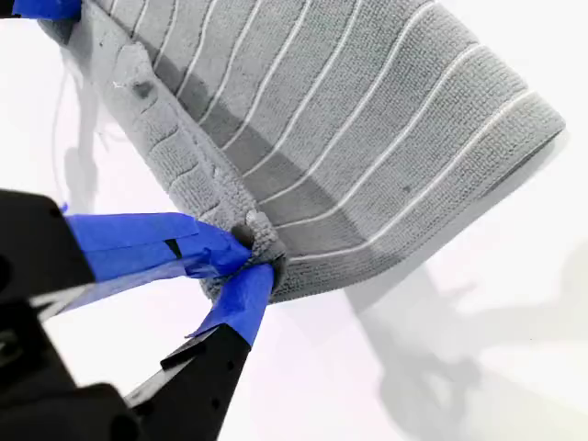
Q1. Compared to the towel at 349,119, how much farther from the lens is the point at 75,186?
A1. by 0.139m

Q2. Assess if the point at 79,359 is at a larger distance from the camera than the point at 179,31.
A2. yes

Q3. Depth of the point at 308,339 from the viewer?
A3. 0.209m.

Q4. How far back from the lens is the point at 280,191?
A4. Estimated at 0.192m.

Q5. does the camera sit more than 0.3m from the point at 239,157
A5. no

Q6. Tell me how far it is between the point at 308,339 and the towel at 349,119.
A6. That's roughly 0.109m.

